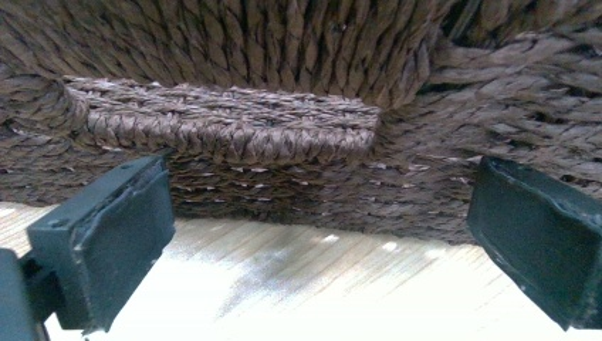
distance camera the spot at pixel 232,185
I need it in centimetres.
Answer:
12.7
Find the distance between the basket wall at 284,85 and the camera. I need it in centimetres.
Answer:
6.7
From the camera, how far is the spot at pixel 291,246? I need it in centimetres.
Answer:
14.4
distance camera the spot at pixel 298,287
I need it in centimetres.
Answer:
13.4
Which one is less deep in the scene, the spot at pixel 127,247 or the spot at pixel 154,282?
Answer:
spot at pixel 127,247
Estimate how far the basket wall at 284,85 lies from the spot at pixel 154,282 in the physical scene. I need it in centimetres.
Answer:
11.2
